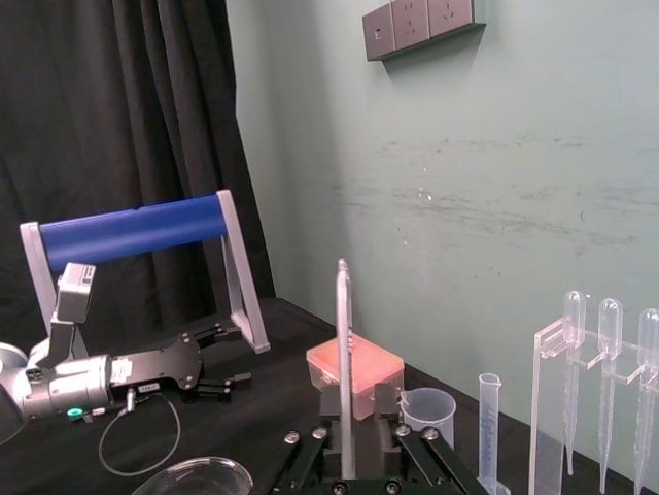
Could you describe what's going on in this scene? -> A gripper at the bottom of the view is holding a slim, upright clear rod-like object over a black-covered table. Around it are pieces of lab equipment, including plastic pipettes in a clear rack, a measuring cylinder and a box with a reddish lid. Another robot arm rests on the left in front of a blue and grey frame, with a dark curtain and a pale green wall behind.
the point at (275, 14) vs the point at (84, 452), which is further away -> The point at (275, 14)
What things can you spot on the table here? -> Robot arm, blue and grey frame, glass dish, lidded box, plastic beaker, measuring cylinder, pipettes in a rack
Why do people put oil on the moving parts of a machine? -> Oil reduces friction, so the parts move smoothly and wear out more slowly.
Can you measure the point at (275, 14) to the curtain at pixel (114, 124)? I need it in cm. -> 54.4 cm
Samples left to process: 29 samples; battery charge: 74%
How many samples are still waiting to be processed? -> There are 29 samples left to process.
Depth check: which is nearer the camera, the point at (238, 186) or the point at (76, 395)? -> The point at (76, 395)
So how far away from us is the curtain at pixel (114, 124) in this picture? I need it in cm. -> 111.2 cm
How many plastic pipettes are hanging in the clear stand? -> Three pipettes
